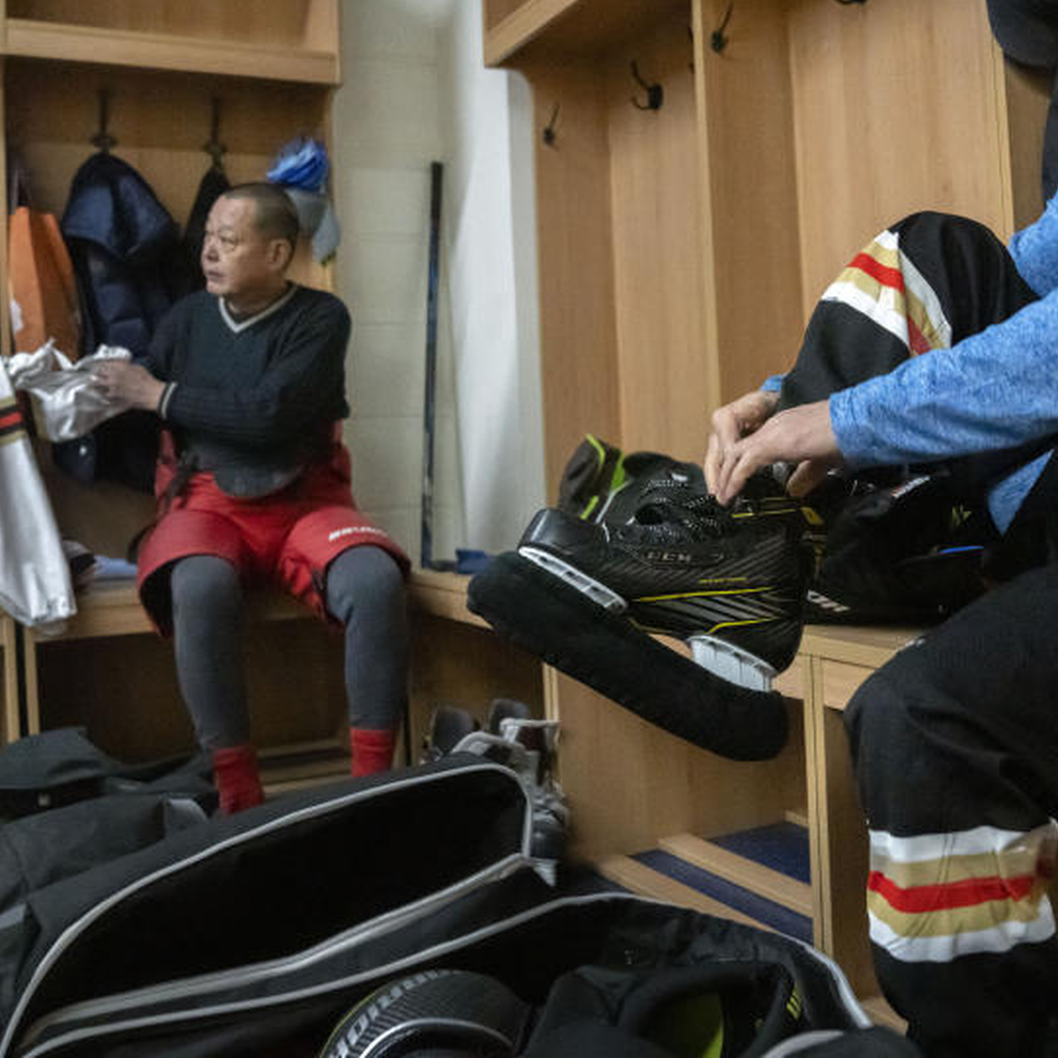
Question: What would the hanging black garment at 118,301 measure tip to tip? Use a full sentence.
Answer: Physically, the hanging black garment at 118,301 is about 0.66 metres in length.

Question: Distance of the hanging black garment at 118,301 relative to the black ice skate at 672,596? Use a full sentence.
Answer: The real-world distance between the black ice skate at 672,596 and the hanging black garment at 118,301 is approximately 2.03 metres.

